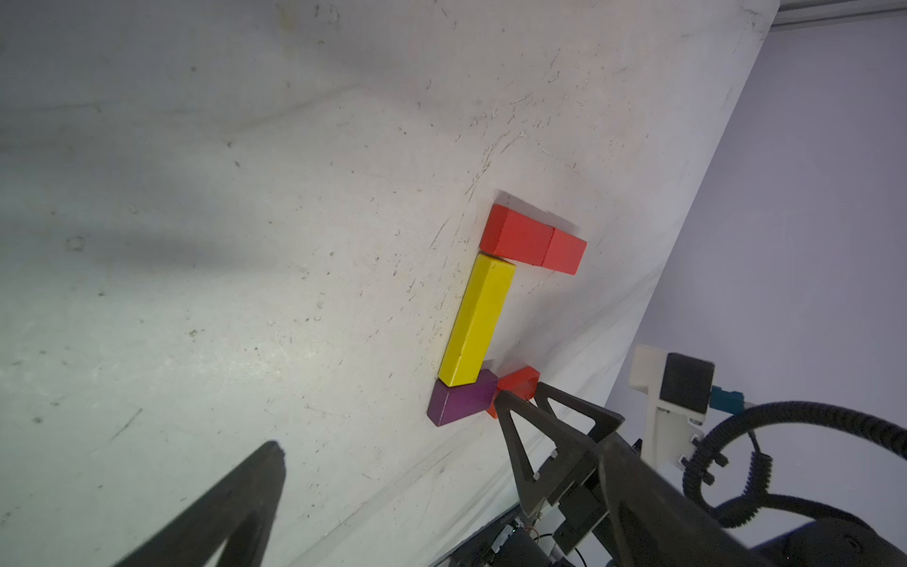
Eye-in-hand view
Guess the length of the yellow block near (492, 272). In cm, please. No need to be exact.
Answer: roughly 9 cm
